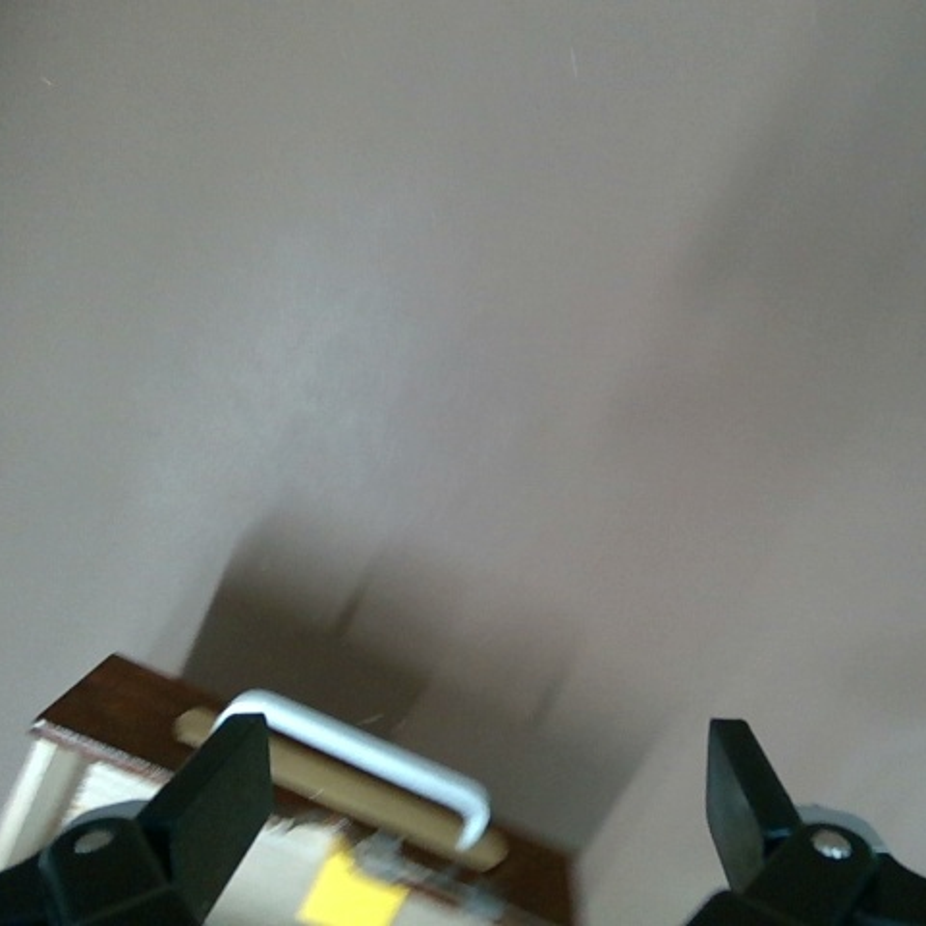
If I pad the canvas so the white bar handle at x=298, y=722 ends up centred, which side needs the extra padding, left or right?
left

Trimming the picture strip by strip from its top, does the yellow block at x=344, y=898 survive longer than the white bar handle at x=298, y=722?
yes

